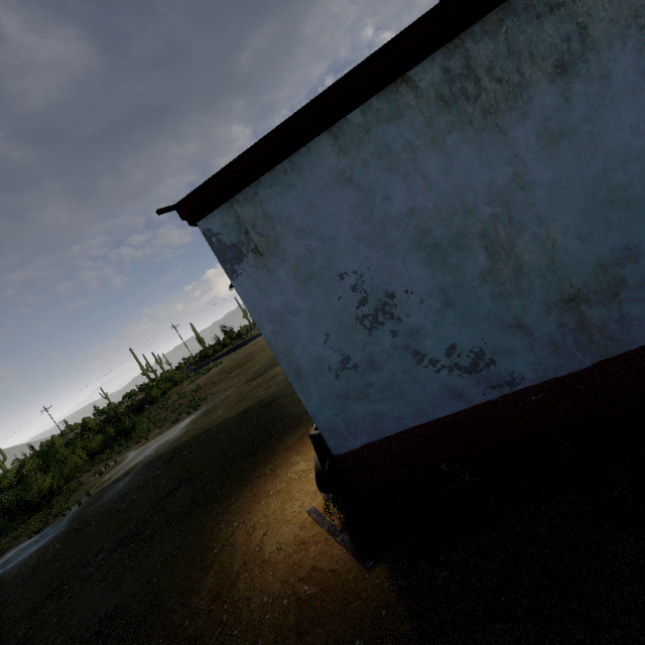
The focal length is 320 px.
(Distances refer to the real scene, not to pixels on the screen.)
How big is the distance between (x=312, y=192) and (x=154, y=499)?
9.88 meters

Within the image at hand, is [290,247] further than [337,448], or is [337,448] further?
[337,448]

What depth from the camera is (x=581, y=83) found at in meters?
2.58

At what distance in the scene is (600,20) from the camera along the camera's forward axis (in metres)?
2.46

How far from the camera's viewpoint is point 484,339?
3.25m

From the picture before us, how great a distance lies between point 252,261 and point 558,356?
326cm

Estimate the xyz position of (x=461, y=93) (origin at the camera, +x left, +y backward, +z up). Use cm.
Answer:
(-119, -277, 197)

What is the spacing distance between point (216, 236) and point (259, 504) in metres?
4.59

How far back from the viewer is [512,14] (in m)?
2.56

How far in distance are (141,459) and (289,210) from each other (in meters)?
16.7

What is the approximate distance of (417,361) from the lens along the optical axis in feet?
11.3

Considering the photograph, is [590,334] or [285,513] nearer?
[590,334]

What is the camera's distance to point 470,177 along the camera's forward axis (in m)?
2.91

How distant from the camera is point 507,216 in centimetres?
293

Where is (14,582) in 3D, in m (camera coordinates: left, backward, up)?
(8.96, -9.38, -7.55)

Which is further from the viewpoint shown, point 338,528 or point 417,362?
point 338,528

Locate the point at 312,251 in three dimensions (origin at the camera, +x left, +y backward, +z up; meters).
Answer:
(0.10, -3.38, 0.75)

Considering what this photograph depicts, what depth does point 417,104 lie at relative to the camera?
285 cm

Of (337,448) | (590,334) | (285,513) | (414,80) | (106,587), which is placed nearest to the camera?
(414,80)

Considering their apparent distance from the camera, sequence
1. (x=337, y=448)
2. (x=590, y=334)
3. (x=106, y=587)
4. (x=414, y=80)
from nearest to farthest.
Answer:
1. (x=414, y=80)
2. (x=590, y=334)
3. (x=337, y=448)
4. (x=106, y=587)

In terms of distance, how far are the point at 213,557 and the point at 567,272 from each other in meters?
6.01

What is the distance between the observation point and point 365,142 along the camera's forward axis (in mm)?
3016

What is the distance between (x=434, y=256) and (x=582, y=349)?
1654mm
